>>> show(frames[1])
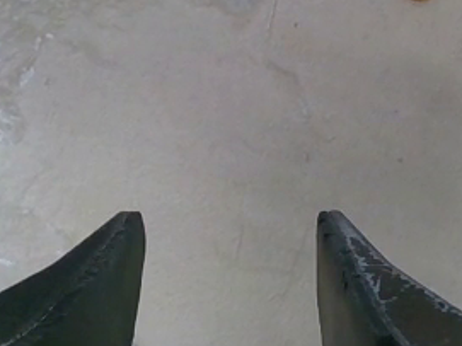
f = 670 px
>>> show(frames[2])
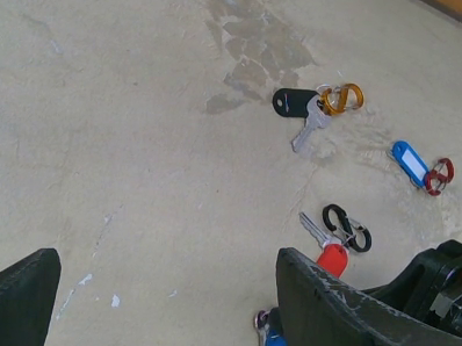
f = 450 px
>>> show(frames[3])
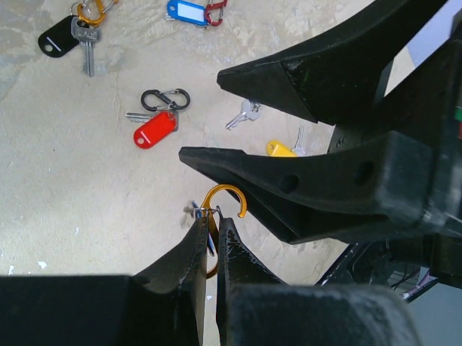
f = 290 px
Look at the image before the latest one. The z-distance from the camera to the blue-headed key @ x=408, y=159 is 41.3 centimeters.
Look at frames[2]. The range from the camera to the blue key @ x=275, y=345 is 30.3 centimeters.
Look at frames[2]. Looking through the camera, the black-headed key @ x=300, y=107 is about 35.8 centimeters away.
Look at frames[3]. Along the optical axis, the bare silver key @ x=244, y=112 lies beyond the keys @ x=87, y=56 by 7.3 centimeters.
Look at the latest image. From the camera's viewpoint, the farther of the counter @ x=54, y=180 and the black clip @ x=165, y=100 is the black clip.
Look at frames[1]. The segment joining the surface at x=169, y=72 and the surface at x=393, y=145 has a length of 11.1 centimeters.
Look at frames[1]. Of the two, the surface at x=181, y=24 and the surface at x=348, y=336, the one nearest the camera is the surface at x=348, y=336.
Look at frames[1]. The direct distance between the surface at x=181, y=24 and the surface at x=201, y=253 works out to 10.0 centimeters.
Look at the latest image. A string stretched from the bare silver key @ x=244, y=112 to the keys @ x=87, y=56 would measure 17.1 centimeters.
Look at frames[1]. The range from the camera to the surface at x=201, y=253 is 29.3 centimeters.
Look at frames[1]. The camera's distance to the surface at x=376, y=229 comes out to 31.0 centimeters.
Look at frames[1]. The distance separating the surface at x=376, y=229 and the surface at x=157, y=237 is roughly 10.1 centimeters.
